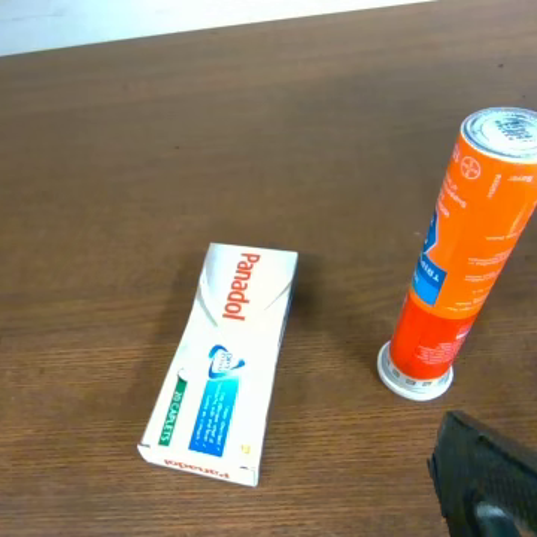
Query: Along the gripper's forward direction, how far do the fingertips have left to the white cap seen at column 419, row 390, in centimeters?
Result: 10.8 cm.
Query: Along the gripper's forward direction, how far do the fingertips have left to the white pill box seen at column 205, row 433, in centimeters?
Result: 8.1 cm.
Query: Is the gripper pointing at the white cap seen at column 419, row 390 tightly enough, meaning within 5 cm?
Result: Nope.
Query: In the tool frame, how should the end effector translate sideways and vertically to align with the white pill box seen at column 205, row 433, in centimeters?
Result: 0.1 cm to the right and 7.9 cm down.
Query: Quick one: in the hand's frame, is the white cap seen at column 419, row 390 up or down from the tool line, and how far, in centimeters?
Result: 7.8 cm down.
